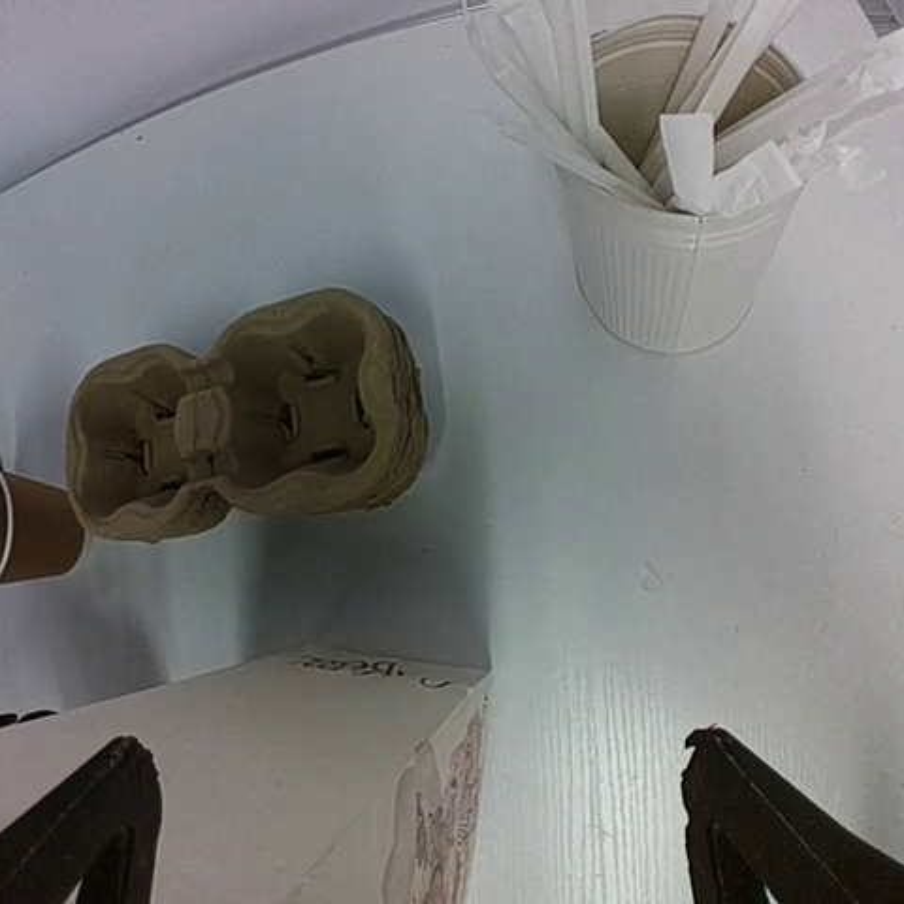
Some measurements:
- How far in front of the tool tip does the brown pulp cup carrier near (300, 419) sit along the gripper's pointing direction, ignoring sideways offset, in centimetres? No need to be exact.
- around 26cm
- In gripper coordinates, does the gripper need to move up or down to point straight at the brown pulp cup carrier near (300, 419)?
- down
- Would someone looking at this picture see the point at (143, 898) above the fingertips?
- no
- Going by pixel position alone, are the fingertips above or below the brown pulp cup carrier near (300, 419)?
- below
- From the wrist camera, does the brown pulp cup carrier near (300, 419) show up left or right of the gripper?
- left
